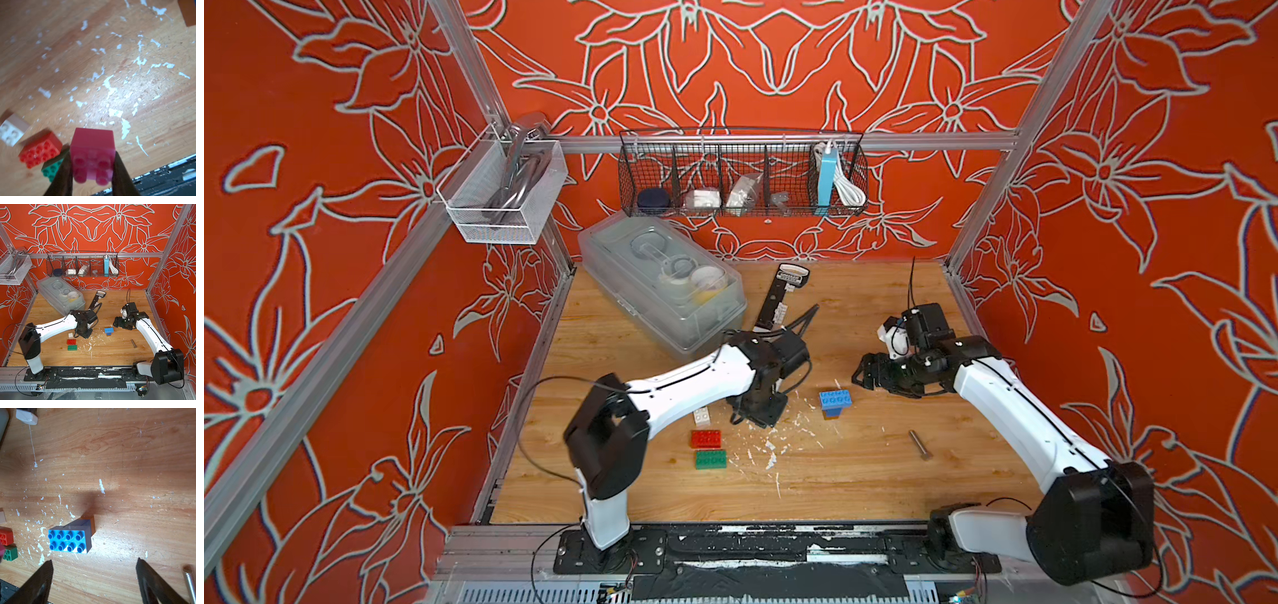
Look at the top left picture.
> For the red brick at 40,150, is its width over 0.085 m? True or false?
False
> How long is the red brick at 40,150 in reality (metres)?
~0.069 m
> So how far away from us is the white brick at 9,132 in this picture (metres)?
~0.162 m
